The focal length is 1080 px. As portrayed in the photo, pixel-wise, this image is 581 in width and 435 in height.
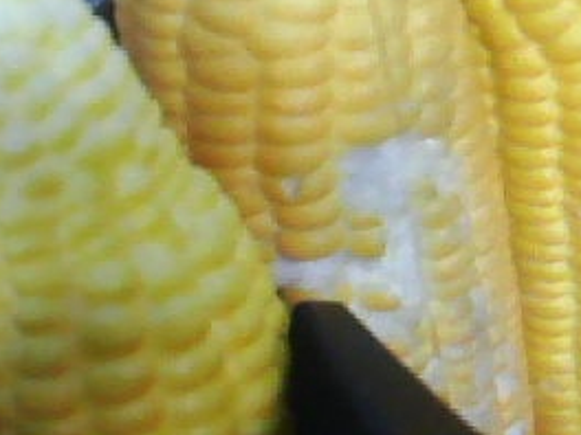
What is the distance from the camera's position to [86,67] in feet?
0.337

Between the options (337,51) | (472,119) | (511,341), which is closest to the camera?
(337,51)

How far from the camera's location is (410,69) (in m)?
0.137

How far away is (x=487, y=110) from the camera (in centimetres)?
16.1

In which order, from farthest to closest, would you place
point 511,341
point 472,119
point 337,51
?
point 511,341, point 472,119, point 337,51

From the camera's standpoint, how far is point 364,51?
131 millimetres

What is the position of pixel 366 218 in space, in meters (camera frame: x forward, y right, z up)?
(0.142, 0.009, 0.000)

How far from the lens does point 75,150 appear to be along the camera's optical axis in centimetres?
10.2

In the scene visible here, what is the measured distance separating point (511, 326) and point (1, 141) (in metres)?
0.097

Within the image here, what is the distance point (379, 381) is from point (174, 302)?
2.0 centimetres

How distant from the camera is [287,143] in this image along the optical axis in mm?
133

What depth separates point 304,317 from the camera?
115 millimetres

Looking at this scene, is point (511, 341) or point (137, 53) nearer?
point (137, 53)

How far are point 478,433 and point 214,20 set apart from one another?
55 mm

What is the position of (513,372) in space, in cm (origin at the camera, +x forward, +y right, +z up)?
(17.6, 3.3, -2.3)

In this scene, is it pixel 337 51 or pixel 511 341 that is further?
pixel 511 341

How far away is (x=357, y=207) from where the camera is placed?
0.141 meters

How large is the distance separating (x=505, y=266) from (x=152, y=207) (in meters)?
0.075

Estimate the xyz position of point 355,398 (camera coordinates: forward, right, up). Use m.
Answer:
(0.099, 0.005, -0.015)

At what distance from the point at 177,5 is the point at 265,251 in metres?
0.033

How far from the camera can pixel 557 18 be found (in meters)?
0.153
